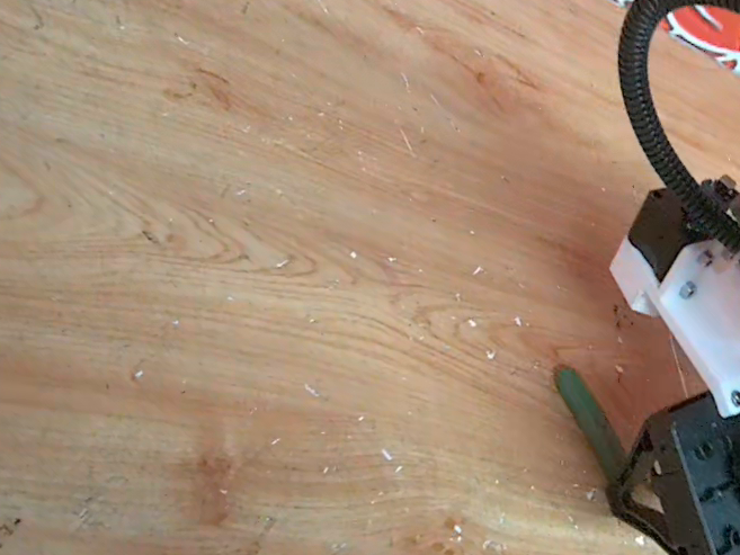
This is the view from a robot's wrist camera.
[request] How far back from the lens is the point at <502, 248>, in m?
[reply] 0.421 m
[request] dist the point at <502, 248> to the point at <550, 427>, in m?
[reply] 0.101 m
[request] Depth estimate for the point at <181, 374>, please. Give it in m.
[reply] 0.330 m
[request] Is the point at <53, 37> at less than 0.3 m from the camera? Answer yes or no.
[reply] No
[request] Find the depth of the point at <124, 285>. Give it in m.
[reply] 0.343 m
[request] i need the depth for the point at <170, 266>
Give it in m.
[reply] 0.353 m
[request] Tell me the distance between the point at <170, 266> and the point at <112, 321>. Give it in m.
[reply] 0.032 m
